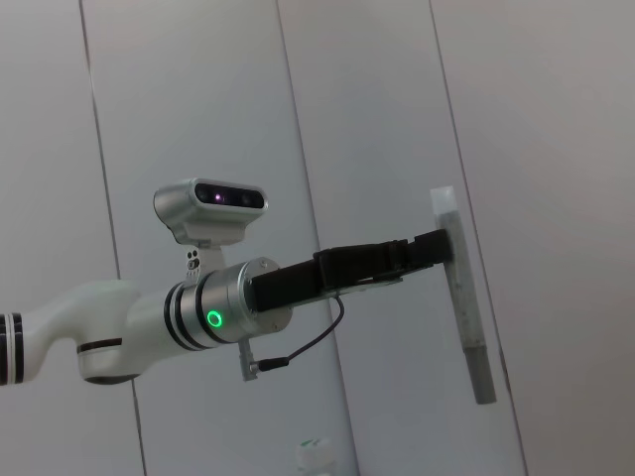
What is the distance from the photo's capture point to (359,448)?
1.029 m

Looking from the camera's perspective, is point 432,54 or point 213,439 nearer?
point 432,54

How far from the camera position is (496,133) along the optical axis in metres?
0.692

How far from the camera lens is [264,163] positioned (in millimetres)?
1066

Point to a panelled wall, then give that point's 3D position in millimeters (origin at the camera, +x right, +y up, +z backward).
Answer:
(378, 120), at (81, 176, -893)

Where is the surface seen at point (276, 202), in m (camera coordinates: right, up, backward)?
(-0.085, 0.065, -1.065)

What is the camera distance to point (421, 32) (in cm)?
79.3

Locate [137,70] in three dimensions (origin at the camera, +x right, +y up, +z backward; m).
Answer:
(-0.302, 0.272, -0.978)

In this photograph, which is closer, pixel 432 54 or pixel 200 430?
pixel 432 54

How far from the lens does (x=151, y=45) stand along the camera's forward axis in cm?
99.8

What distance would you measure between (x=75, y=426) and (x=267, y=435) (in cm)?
29.4

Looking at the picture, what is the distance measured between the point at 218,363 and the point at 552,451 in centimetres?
51.6

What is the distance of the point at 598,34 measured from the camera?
0.575 meters

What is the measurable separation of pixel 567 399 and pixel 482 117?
327 millimetres

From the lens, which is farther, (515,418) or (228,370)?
(228,370)

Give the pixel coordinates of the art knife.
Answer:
(463, 298)

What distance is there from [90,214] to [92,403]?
273mm

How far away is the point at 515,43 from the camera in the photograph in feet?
2.165

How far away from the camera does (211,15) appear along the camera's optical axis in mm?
1063
